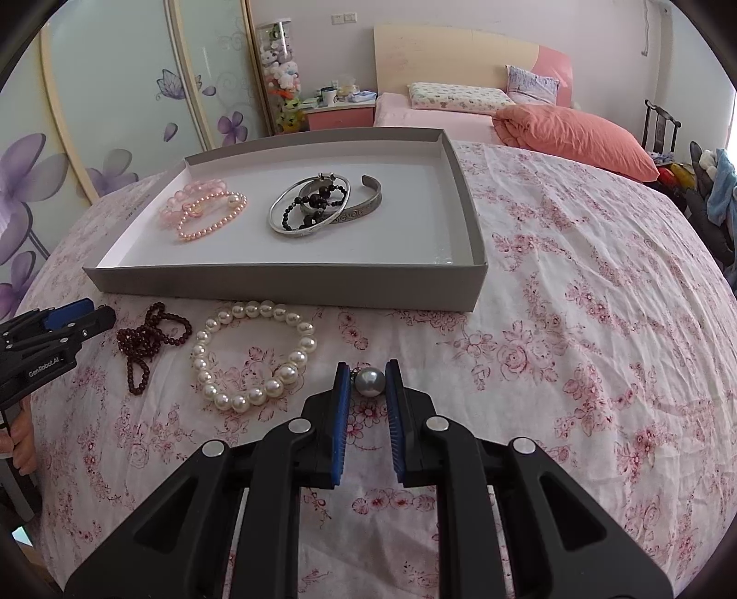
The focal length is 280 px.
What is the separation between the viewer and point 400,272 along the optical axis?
4.92 inches

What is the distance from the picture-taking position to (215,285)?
0.149 m

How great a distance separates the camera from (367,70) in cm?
152.9

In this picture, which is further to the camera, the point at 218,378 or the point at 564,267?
the point at 564,267

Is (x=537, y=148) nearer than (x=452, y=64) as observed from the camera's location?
Yes

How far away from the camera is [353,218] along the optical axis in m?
0.202

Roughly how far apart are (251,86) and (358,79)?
2.546ft

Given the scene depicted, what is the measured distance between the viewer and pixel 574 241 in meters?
0.178

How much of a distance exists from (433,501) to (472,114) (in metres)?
1.726

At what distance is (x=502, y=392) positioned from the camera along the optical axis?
0.383ft

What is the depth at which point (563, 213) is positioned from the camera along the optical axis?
0.653ft

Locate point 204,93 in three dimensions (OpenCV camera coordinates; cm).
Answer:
(-89.8, -113.0, 105.7)

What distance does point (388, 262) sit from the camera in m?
0.173

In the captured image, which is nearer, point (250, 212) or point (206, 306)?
point (206, 306)

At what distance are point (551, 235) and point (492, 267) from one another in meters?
0.073

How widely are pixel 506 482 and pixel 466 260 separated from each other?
120 millimetres

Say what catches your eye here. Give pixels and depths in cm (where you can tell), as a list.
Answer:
- grey pearl (369, 382): 11.8 cm
- white pearl bracelet (254, 355)

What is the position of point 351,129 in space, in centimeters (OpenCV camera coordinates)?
(-1.7, -17.6, 25.9)
